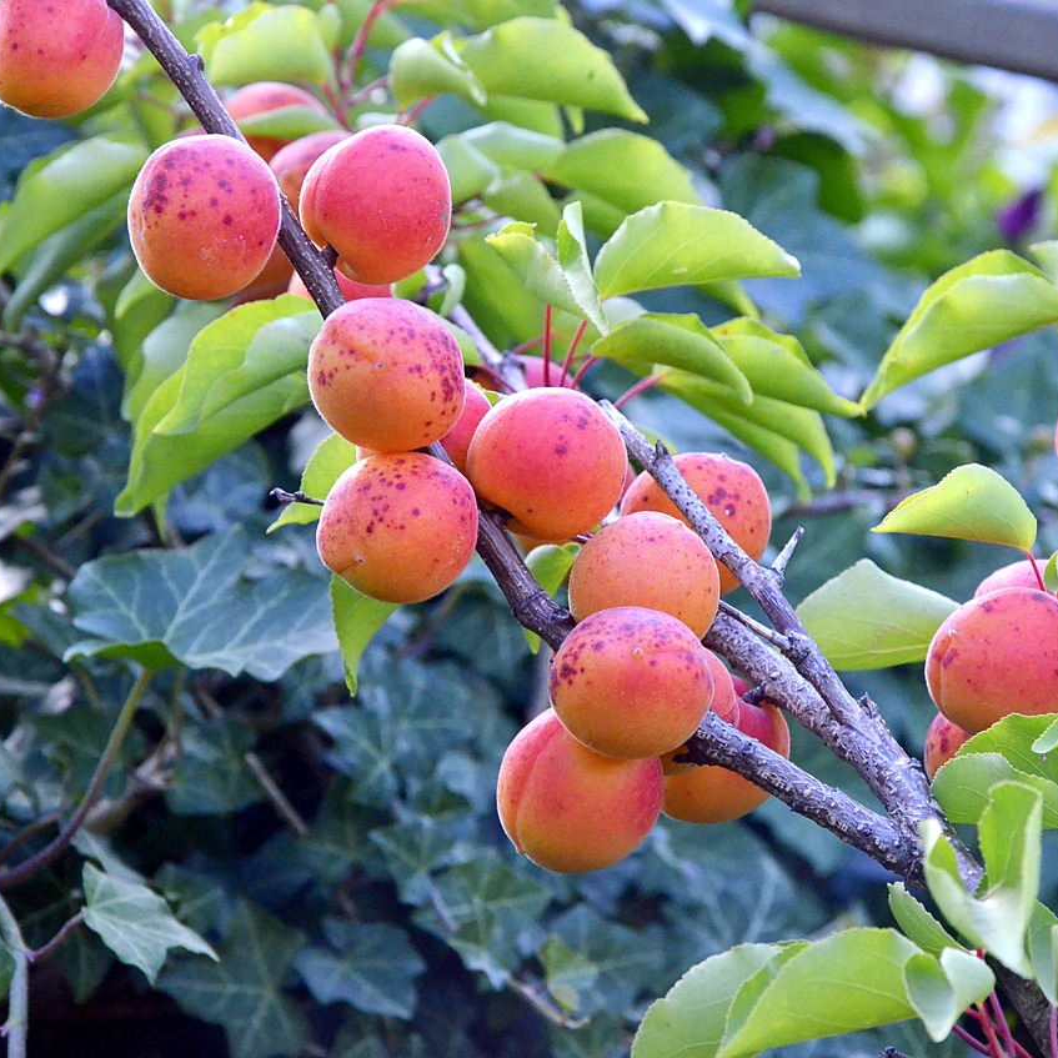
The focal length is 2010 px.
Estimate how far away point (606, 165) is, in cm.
73.7
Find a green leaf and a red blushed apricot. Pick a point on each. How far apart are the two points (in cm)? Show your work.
Green leaf: at (199, 611), depth ≈ 75.7 cm
Red blushed apricot: at (573, 800), depth ≈ 52.0 cm
Offset in the image plane ≈ 15.2 cm
Depth offset = 75.7 - 52.0 = 23.7 cm
Total distance = √(offset in the image plane² + depth offset²) = √(15.2² + 23.7²) = 28.2 cm
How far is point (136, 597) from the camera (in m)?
0.749
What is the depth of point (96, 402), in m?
0.854
